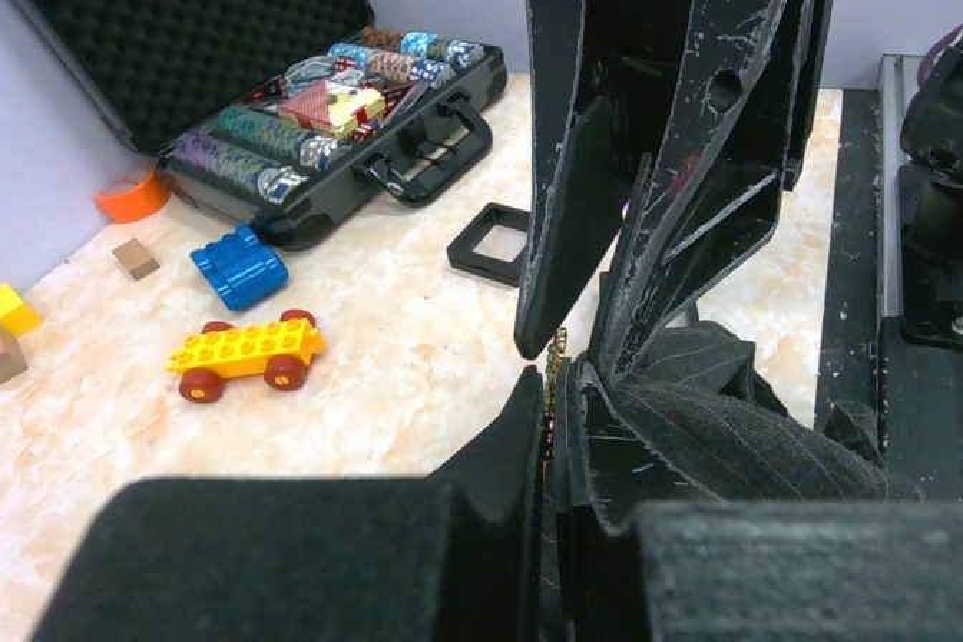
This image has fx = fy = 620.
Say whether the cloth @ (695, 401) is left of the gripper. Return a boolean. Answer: False
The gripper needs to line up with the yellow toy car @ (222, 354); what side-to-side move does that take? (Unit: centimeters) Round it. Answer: Roughly 25 cm left.
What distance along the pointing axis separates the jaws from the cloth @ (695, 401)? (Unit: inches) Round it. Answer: I'd say 1 in.
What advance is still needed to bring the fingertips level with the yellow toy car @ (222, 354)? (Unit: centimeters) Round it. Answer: 18 cm ahead.
